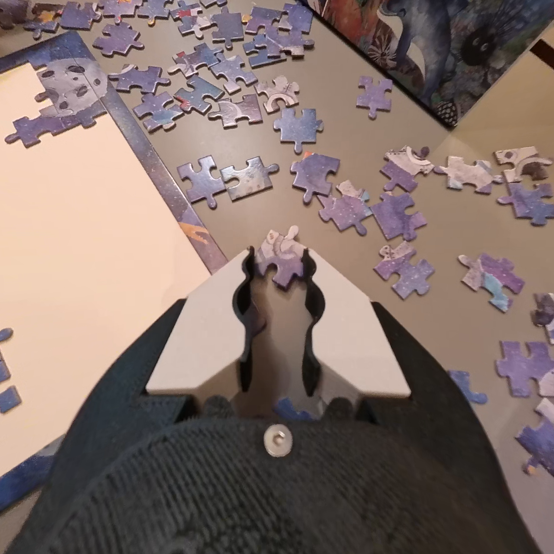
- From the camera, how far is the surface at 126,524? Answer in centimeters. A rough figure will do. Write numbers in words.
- Four centimetres
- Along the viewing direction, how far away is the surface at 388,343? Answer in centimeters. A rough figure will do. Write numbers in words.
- Eight centimetres
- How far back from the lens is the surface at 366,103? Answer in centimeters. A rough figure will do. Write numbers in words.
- Nineteen centimetres
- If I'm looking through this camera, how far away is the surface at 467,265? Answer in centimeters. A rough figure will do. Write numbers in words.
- Sixteen centimetres
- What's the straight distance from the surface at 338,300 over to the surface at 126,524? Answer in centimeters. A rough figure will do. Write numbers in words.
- Eight centimetres
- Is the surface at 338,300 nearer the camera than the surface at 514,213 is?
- Yes
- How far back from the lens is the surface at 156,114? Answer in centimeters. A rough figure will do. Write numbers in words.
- Nineteen centimetres
